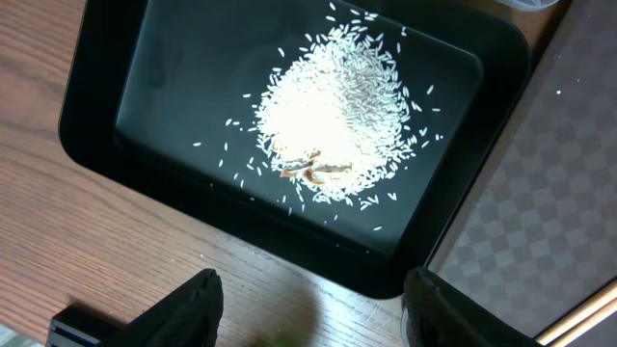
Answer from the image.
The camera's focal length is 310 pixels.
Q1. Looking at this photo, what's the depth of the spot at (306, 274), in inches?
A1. 10.3 in

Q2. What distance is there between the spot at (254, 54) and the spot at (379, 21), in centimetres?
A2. 9.2 cm

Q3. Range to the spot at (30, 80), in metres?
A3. 0.263 m

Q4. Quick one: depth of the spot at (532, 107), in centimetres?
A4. 21.2 cm

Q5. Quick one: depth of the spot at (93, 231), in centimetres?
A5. 28.1 cm

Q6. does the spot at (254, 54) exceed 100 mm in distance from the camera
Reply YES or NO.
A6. YES

